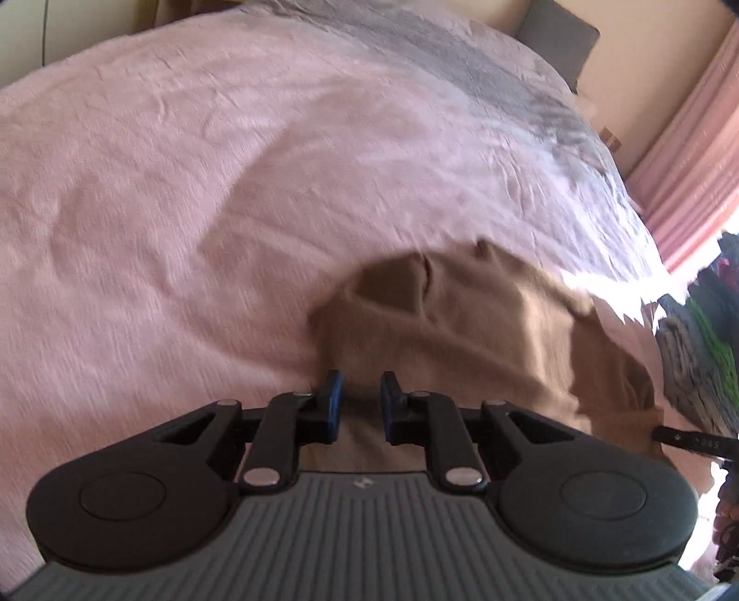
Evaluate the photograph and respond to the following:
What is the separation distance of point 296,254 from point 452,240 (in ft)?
0.482

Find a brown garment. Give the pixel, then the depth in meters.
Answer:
[462,333], 0.220 meters

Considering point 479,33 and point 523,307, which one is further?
point 479,33

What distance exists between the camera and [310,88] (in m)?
0.390

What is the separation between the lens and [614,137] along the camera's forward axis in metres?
1.397

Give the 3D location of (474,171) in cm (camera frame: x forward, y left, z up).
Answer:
(42.3, -14.8, 16.4)

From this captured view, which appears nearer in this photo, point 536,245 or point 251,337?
point 251,337

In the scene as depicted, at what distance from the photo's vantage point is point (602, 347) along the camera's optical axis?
0.986 feet

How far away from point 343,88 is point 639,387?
0.539 m

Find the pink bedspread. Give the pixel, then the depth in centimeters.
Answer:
[162, 208], 19.1 centimeters

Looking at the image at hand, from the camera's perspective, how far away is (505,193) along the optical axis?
1.408ft

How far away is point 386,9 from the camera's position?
2.692 ft

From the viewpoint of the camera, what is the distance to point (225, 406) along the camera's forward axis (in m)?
0.090

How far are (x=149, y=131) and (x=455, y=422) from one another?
29.2 cm

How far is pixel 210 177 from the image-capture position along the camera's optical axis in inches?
8.90

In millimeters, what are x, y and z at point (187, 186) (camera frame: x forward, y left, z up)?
(211, 123, 76)

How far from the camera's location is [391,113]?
42.0 cm

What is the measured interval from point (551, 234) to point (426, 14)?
960mm

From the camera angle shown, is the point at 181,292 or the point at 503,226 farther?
the point at 503,226
